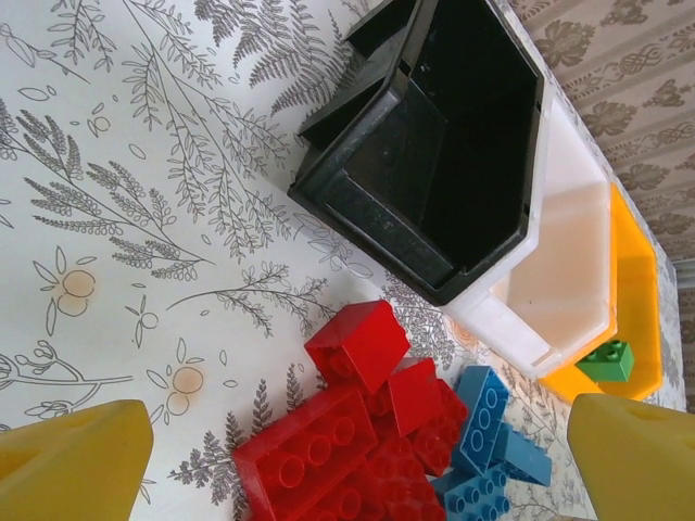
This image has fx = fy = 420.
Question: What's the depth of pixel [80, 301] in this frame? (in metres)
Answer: 0.159

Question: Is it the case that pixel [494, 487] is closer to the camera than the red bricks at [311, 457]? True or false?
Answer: false

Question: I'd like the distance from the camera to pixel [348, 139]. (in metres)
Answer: 0.189

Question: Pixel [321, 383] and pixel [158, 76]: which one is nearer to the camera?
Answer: pixel [158, 76]

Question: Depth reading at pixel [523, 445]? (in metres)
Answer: 0.286

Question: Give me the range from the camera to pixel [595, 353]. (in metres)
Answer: 0.355

